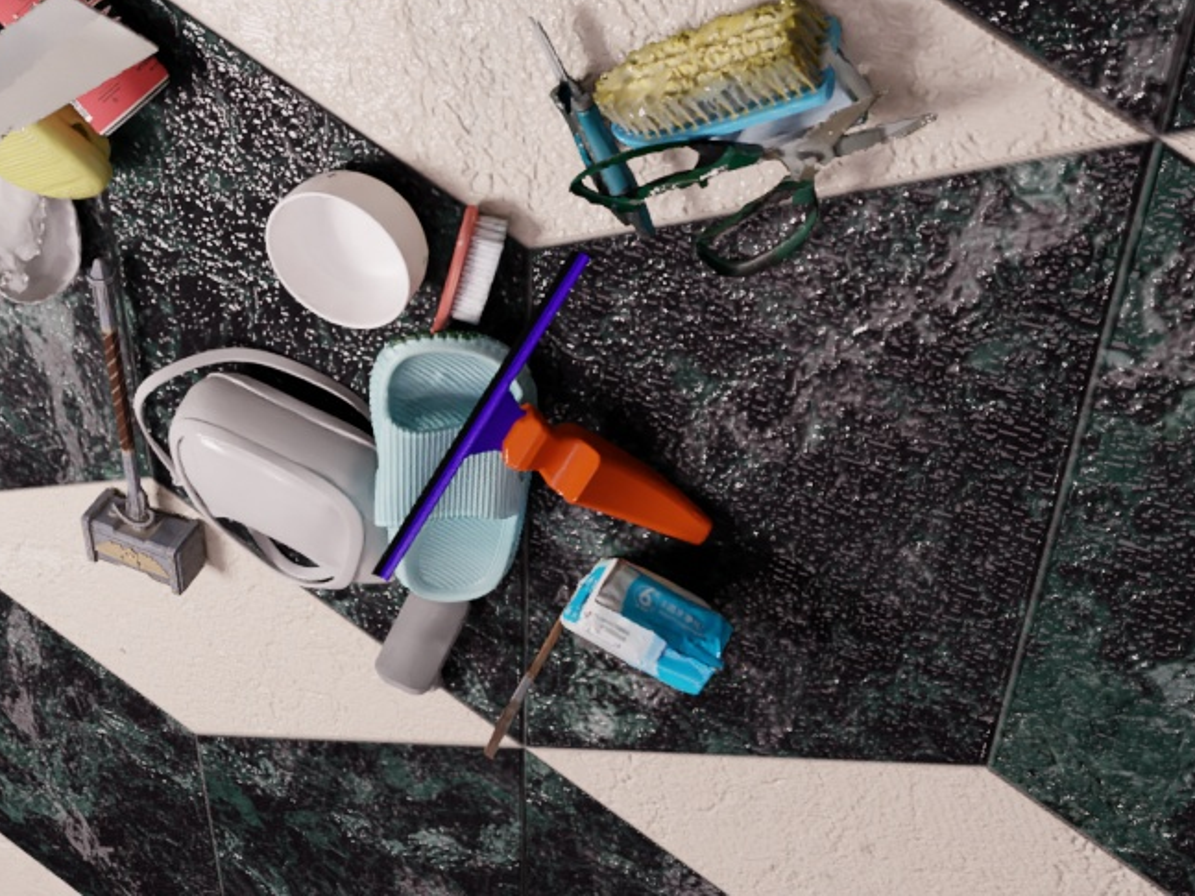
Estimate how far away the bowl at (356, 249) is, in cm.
110.1
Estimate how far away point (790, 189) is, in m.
0.913
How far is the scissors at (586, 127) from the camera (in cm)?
98.0
